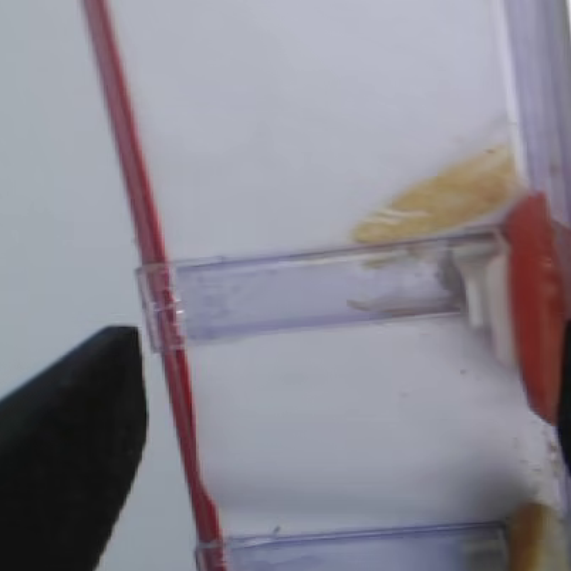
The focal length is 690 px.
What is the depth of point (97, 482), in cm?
10.1
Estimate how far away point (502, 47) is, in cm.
27.5
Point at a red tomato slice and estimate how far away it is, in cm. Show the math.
Position in the image: (534, 272)
Edge pixels: (528, 198), (548, 422)
Size in the image = √((548 − 528)² + (422 − 198)²) = 225 px
Physical size ≈ 8.0 cm
Depth = focal length × physical size ÷ size in the image = 690 × 8.0 ÷ 225 = 24.5 cm
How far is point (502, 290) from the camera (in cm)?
24.2
